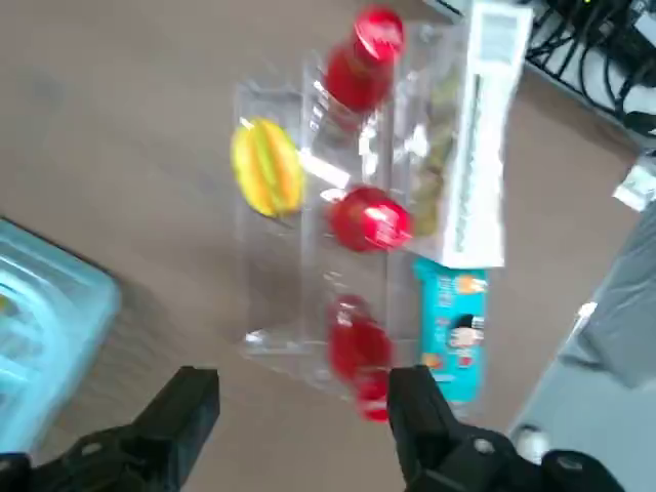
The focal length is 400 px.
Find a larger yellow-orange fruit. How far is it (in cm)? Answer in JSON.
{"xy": [267, 164], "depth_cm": 39.7}
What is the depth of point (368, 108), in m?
0.28
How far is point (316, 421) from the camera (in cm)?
50.7
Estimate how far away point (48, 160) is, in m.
0.44
